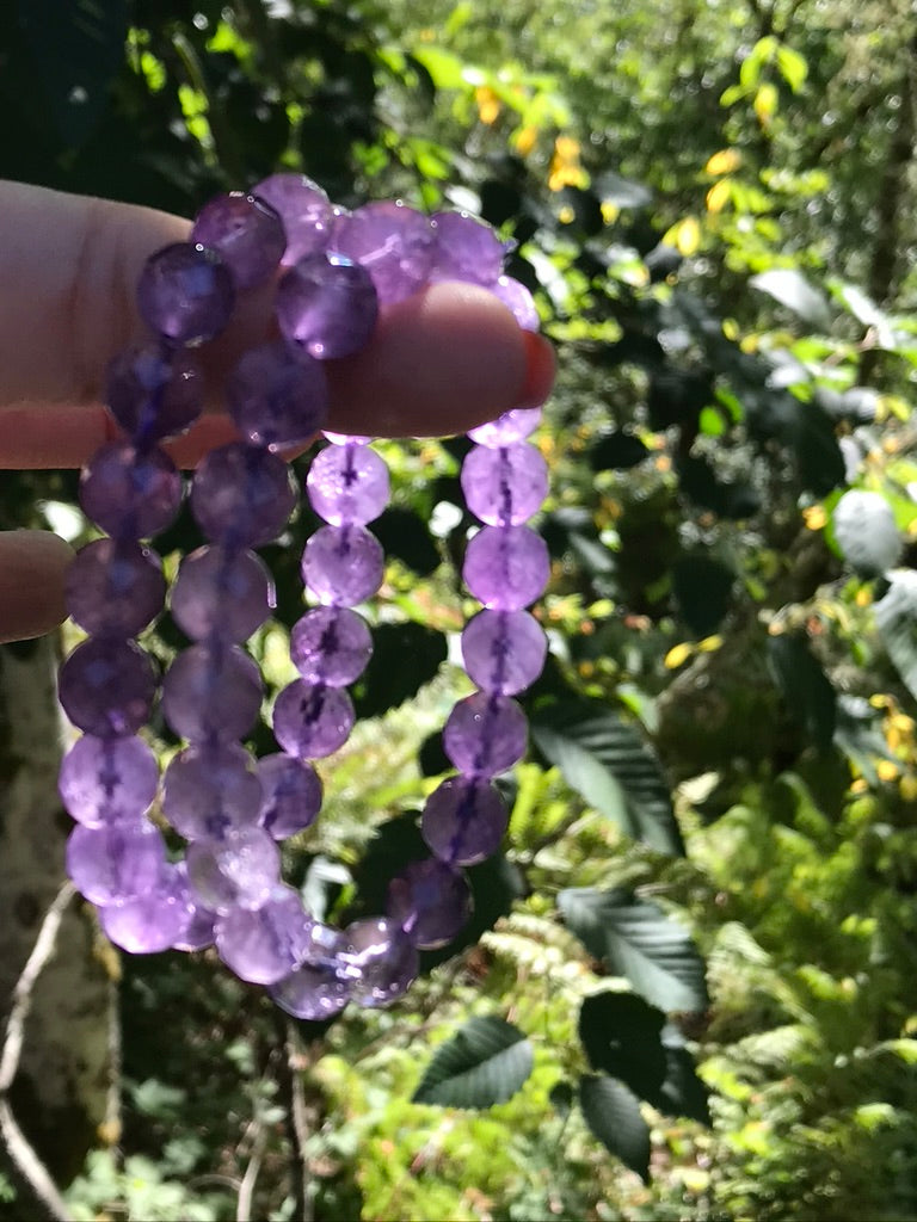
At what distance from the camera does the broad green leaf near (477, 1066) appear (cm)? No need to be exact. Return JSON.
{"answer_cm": 65}
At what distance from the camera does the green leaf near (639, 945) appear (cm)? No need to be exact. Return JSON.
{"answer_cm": 61}
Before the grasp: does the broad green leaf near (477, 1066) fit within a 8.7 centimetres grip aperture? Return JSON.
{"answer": true}
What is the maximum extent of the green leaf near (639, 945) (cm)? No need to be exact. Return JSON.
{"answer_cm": 7}
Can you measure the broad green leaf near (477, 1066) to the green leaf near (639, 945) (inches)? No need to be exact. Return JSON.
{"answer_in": 4}
